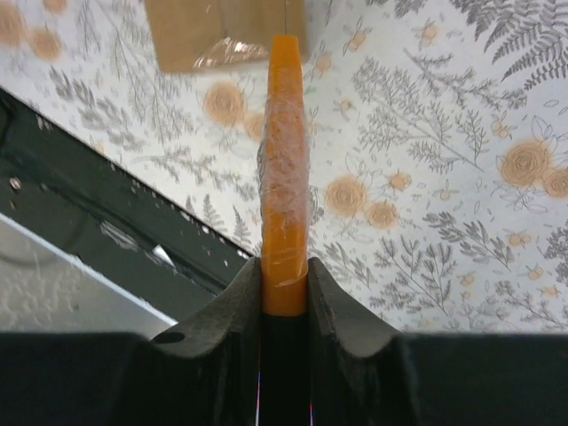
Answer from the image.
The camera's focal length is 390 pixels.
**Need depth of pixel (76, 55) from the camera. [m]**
0.360 metres

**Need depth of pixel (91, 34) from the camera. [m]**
0.352 metres

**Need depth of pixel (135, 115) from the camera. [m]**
0.374 metres

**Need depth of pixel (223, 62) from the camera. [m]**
0.238 metres

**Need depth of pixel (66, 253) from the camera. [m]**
0.427 metres

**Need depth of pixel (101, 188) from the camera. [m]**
0.401 metres

